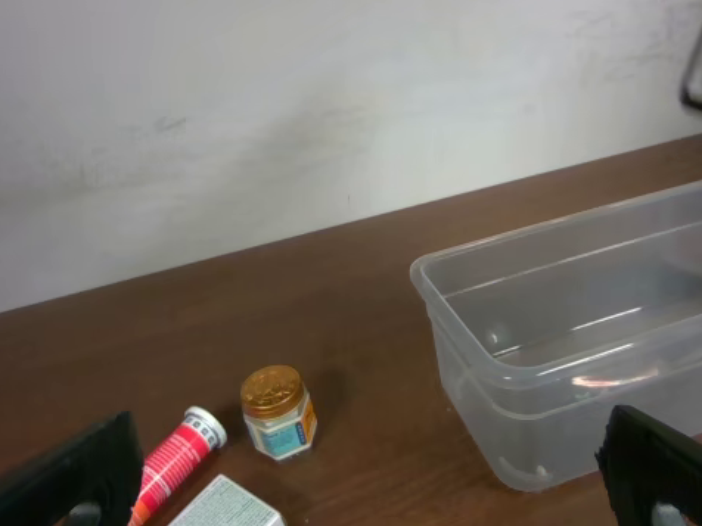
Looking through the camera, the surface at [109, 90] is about 52.5 centimeters away.
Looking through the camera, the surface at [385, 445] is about 31.2 centimeters away.
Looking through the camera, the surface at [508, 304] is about 34.2 centimeters away.
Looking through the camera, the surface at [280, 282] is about 53.7 centimeters away.
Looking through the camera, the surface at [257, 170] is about 59.7 centimeters away.
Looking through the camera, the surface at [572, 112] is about 66.5 centimeters away.
